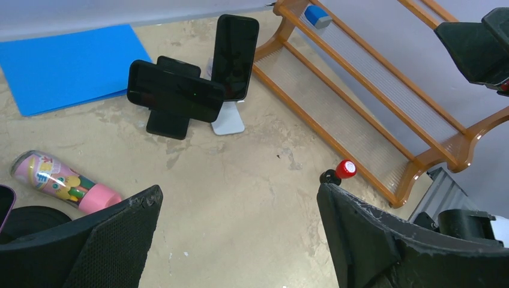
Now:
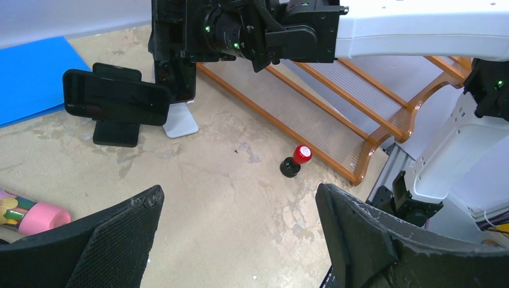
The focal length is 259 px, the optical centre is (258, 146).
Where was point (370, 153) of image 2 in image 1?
[415, 177]
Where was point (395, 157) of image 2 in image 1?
[440, 183]
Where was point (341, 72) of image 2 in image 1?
[395, 86]
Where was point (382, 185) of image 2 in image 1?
[423, 211]
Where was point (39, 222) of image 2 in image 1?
[96, 203]
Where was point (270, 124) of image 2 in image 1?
[314, 132]
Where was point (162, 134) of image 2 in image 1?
[209, 130]
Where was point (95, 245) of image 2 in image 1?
on the gripper
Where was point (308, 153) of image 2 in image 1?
[352, 169]
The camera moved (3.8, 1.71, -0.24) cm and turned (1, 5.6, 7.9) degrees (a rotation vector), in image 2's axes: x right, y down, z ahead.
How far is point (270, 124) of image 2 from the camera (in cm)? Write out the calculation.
In image 1: (314, 132)
Lens distortion: small
Without the rotation = (314, 132) rotated by (-1, -5.6, -7.9) degrees = (286, 131)
Disparity in x = 286 - 270 = 16 px
Pixels from centre = 286 - 258 = 28 px
Depth = (focal length × move right - pixels from centre × move ahead) / disparity = (259 × 3.8 - 28 × (-0.24)) / 16 = (984.2 - (-6.72)) / 16 = 990.92 / 16 = 61.9 cm
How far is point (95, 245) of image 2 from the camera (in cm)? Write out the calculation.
In image 1: it moves with the camera, so can't triangulate
Depth ≈ 8.6 cm
